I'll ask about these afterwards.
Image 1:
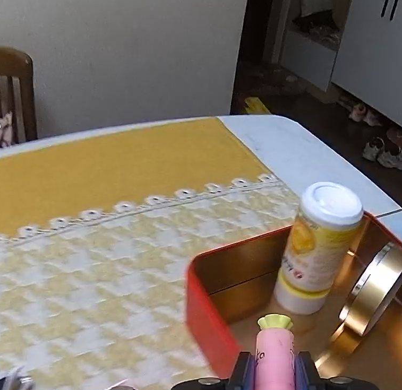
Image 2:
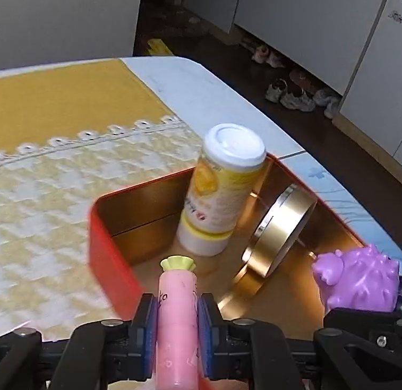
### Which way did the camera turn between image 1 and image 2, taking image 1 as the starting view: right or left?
right

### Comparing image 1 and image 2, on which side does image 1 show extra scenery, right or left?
left

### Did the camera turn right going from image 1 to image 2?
yes

